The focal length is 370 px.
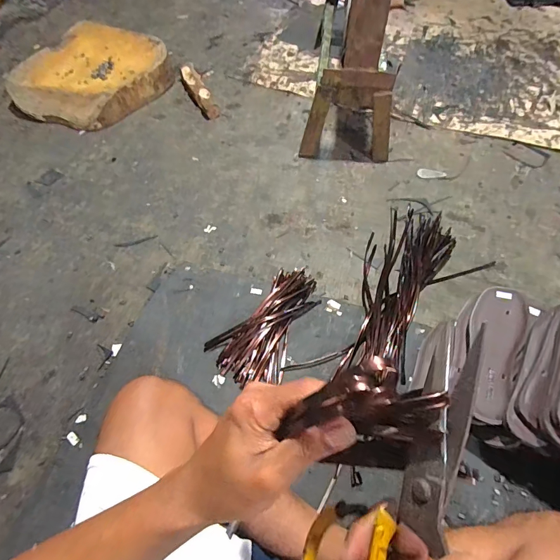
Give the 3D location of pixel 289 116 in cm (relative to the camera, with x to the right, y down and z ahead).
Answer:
(3.1, -50.9, 115.3)

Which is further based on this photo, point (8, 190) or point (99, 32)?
point (99, 32)

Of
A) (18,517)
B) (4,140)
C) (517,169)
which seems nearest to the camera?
(18,517)

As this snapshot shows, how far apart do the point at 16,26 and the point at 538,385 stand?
2047 millimetres

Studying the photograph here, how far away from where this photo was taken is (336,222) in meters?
0.921

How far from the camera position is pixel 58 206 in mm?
977

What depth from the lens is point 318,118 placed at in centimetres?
93.9

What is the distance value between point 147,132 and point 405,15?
44.71 inches

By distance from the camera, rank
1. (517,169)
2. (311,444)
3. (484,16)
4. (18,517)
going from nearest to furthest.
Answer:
(311,444), (18,517), (517,169), (484,16)

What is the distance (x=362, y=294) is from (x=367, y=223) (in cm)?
20.8

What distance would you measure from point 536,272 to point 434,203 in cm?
27.6

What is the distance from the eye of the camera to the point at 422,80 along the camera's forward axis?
1205mm

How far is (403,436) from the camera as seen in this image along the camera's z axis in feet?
0.689

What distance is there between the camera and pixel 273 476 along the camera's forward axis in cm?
22.3

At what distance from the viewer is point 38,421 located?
66.9 centimetres

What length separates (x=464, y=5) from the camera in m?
1.487

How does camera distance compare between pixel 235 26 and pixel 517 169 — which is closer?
pixel 517 169

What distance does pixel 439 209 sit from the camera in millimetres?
921

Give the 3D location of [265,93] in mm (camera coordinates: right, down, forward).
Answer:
(-49, -620, 1231)

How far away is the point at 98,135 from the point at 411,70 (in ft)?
3.383

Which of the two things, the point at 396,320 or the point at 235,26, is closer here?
the point at 396,320

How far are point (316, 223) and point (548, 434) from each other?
60.4 centimetres

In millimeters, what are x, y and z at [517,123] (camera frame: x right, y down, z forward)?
(687, -454, 1073)
